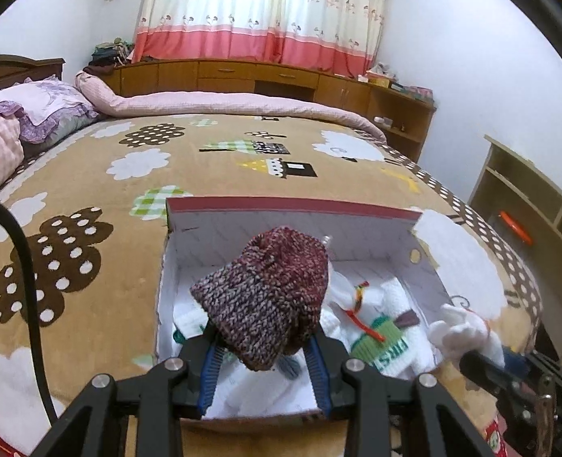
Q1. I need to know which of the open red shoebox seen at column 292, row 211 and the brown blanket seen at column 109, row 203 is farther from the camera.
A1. the brown blanket

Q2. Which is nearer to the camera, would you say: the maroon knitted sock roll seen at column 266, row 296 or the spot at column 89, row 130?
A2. the maroon knitted sock roll seen at column 266, row 296

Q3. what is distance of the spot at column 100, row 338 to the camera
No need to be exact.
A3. ~17cm

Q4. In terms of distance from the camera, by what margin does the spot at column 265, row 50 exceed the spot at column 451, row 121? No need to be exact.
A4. ~56cm

